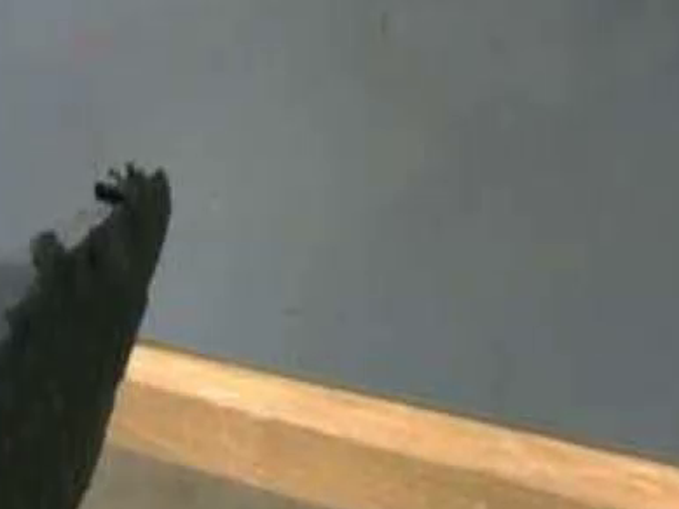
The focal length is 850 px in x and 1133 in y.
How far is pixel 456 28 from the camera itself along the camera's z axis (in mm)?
362

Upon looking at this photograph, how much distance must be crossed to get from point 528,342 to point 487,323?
13 millimetres

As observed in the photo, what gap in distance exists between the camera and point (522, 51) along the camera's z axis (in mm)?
343

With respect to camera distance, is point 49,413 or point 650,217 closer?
point 49,413

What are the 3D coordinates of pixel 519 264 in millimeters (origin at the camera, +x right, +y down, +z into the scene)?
(55, 2, 255)

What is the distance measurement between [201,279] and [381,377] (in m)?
0.067

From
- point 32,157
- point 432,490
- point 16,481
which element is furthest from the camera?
point 32,157

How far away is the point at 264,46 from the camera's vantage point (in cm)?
36.4

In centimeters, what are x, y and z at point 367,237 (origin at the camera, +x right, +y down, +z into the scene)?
(0.9, -0.4, 27.1)

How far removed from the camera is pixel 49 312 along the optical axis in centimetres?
10.0

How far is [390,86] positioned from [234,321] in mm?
116

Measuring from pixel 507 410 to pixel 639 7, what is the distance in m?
0.202

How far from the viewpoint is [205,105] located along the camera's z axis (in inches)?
13.28

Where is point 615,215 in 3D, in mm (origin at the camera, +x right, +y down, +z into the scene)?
(89, -9, 266)

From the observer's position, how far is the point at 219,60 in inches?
14.18

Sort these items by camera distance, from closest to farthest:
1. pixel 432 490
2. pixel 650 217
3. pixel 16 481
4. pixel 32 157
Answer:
pixel 16 481 → pixel 432 490 → pixel 650 217 → pixel 32 157

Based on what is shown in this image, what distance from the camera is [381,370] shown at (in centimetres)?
23.2

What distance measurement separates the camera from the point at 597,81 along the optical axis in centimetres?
32.2

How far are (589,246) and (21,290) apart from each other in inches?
7.63

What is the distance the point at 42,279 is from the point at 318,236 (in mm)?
177

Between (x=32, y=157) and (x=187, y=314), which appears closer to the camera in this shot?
(x=187, y=314)

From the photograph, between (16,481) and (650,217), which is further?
(650,217)

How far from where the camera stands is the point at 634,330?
23.0cm
